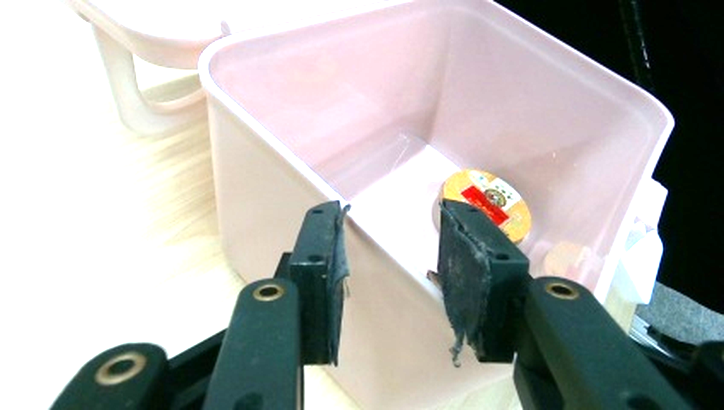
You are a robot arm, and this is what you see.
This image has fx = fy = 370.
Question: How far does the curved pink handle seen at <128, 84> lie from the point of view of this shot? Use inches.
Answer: around 9.2 in

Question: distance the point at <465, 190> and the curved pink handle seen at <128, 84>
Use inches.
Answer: around 9.7 in

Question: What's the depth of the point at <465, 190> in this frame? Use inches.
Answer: around 11.6 in

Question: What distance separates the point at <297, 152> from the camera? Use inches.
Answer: around 9.3 in

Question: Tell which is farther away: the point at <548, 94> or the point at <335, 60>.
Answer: the point at <548, 94>

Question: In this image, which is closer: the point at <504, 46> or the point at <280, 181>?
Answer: the point at <280, 181>

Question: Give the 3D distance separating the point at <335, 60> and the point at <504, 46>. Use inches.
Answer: around 5.3 in

